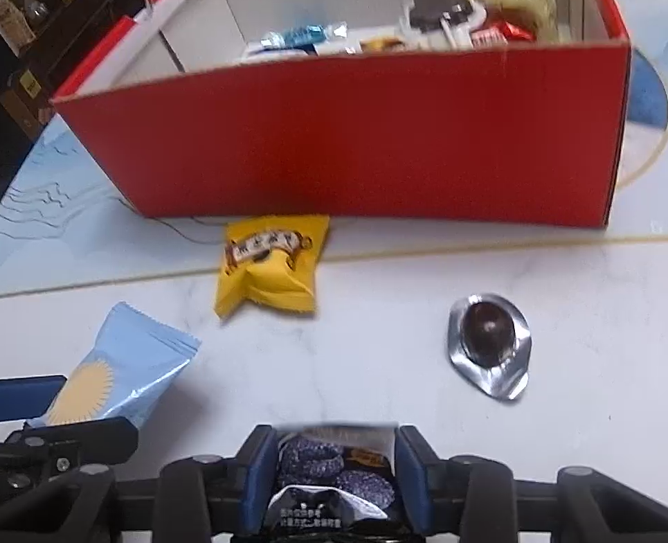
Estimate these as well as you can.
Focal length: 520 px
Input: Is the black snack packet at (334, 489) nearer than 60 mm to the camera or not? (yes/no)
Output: No.
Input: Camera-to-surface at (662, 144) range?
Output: About 251 mm.
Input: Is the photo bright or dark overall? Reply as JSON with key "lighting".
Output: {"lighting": "bright"}
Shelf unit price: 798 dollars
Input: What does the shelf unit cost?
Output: 798 dollars
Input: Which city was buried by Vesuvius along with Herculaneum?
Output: Pompeii
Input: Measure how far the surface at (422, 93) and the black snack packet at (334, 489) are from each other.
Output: About 144 mm.
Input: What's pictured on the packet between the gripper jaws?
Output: dark purple, sugary-looking sweets
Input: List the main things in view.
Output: red box, wrapped snacks, dark ball in foil, gripper, table
